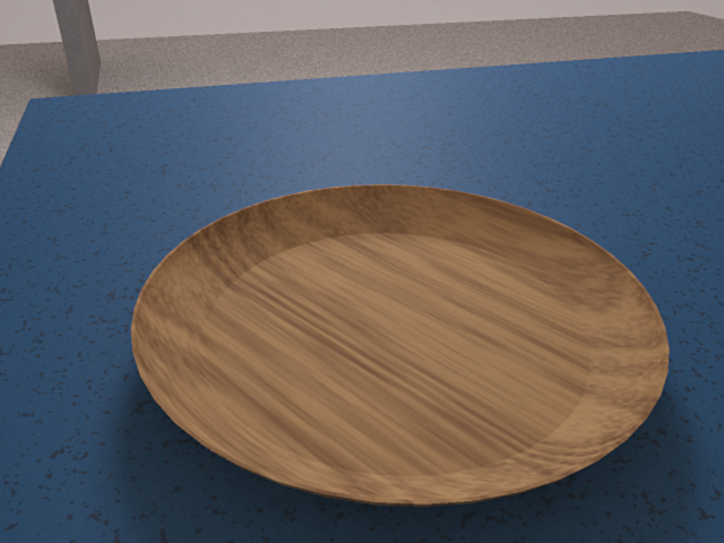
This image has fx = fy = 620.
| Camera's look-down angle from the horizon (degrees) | 32 |
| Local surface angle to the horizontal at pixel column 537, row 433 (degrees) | 1 |
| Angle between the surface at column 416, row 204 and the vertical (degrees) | 51 |
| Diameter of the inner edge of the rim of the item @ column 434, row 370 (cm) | 20 |
